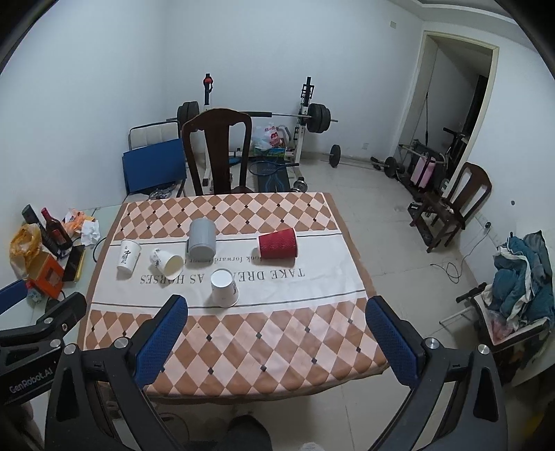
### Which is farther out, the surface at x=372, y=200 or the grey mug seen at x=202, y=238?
surface at x=372, y=200

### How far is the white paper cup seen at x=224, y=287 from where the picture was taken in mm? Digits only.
481

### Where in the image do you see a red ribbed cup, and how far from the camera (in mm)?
x=278, y=244, 615 mm

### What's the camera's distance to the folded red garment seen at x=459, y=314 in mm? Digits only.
folded red garment not found

